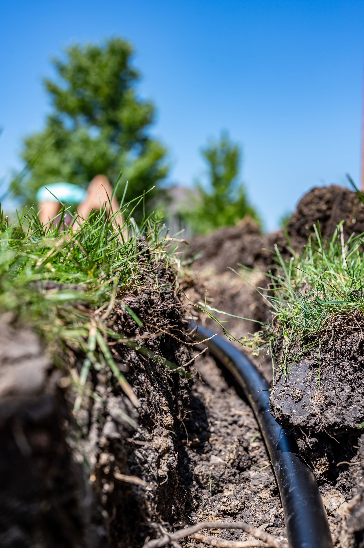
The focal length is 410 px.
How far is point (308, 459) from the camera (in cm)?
82.8
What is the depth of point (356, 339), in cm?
83.8
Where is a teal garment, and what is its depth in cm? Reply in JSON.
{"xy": [62, 193], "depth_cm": 272.8}
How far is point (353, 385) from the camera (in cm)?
82.5
